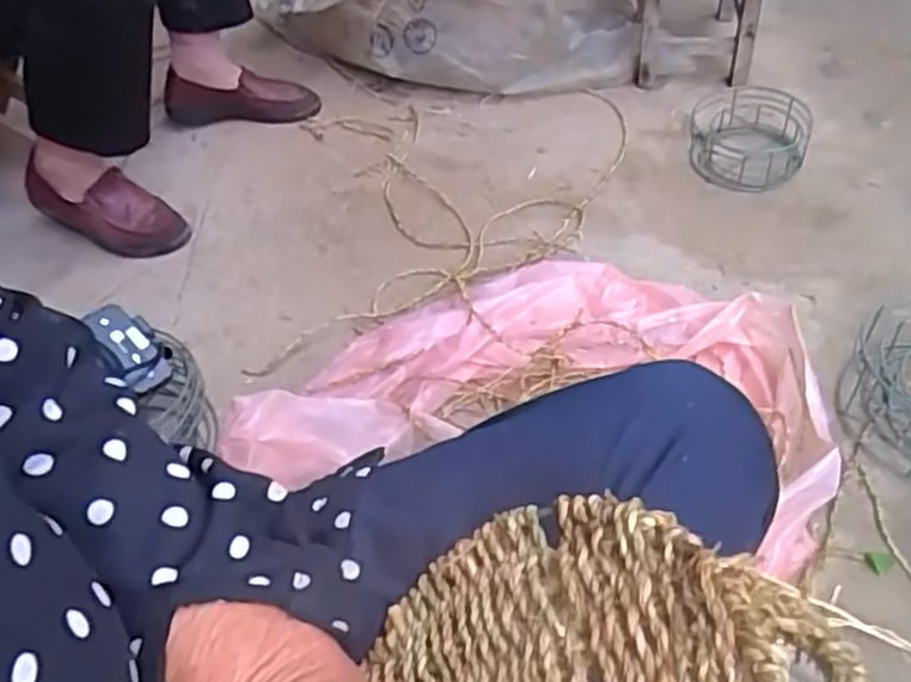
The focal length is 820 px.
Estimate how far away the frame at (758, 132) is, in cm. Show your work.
Edge pixels: (688, 135), (812, 135)
Real size ~ 19.8 cm
Size in the image = 812 - 688 = 124 px
Distance = focal length * real size / size in the image = 820 * 19.8 / 124 = 130.9 cm
